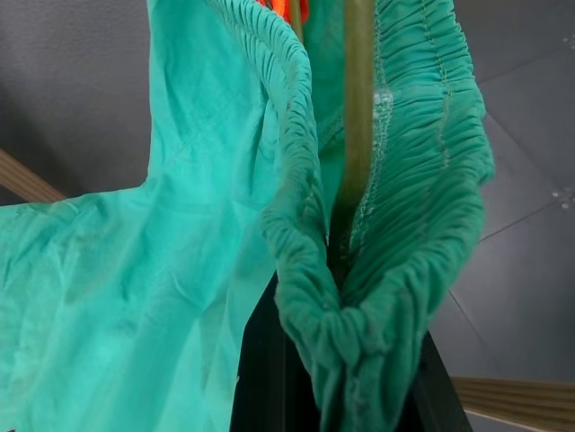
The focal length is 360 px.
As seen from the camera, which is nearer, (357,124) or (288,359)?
(288,359)

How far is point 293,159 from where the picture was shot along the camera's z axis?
74mm

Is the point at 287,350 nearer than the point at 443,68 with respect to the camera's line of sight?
Yes

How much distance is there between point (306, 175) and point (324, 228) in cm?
1.1

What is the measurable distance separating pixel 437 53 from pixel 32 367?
25.5 centimetres

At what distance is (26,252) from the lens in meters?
0.231

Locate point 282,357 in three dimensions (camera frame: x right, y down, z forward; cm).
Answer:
(0.0, 2.4, 6.1)

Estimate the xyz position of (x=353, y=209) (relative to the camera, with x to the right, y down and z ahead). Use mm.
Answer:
(17, -2, 84)

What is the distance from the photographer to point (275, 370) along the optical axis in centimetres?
5.9

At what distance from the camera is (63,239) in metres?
0.231

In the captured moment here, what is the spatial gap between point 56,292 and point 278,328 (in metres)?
0.211

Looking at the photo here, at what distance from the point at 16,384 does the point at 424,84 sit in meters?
0.259

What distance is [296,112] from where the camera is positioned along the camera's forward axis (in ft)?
0.266

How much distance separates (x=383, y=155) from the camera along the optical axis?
0.295 ft

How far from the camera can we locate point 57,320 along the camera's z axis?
0.205 m

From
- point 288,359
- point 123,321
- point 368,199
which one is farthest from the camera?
point 123,321

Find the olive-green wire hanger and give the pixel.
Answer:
(357, 116)

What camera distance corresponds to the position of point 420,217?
0.240 feet
